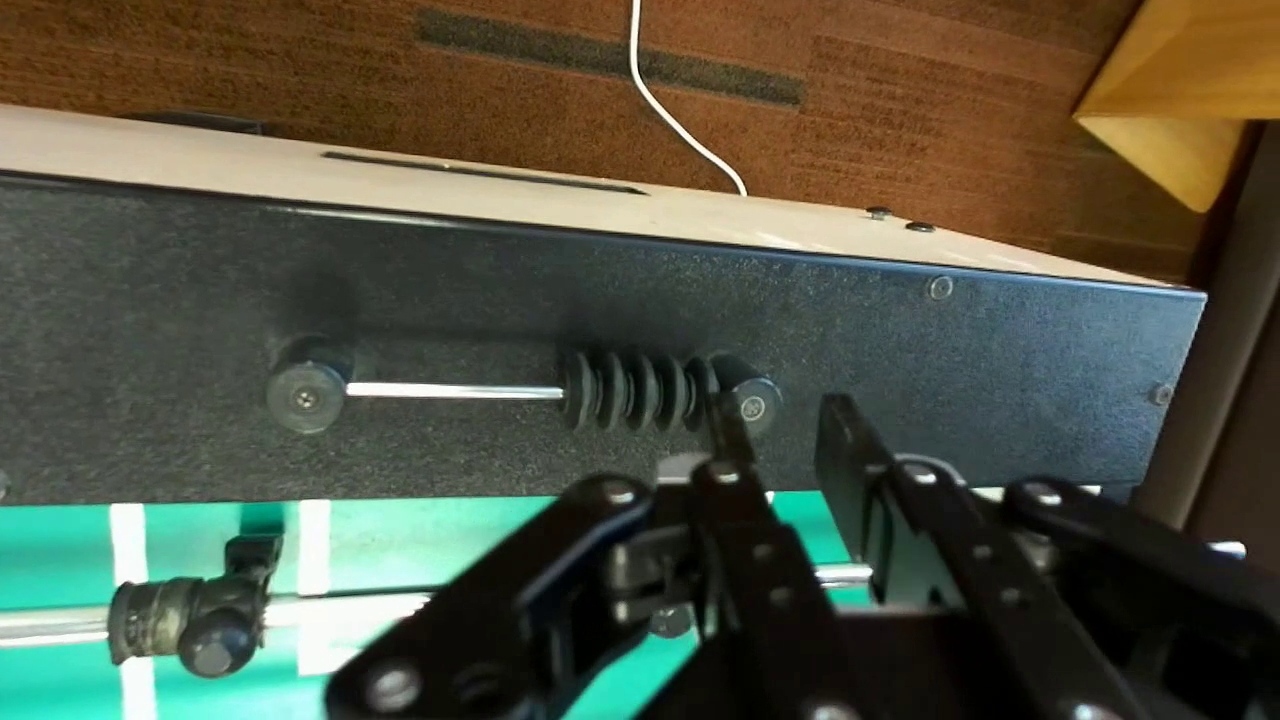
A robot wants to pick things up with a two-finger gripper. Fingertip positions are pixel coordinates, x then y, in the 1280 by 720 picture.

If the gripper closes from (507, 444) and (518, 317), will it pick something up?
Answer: Yes

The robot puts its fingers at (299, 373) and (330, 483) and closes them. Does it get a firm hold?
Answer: No

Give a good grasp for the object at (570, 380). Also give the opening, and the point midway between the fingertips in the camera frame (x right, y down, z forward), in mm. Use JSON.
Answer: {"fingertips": [[502, 411], [507, 349]], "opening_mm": 26, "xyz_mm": [-55, 7, 285]}

